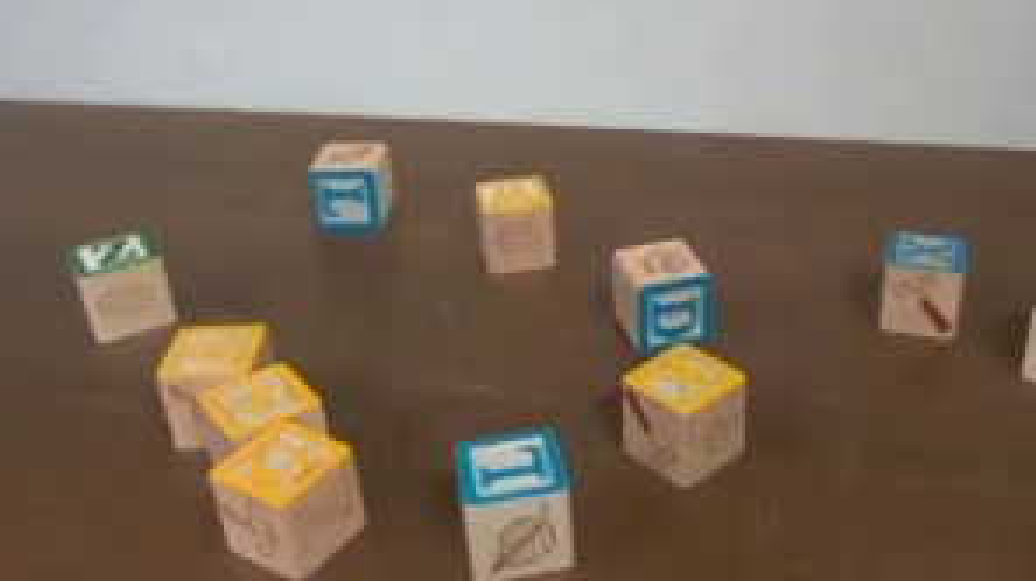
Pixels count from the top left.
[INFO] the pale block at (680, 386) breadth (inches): 1.5
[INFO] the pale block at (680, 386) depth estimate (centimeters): 36.6
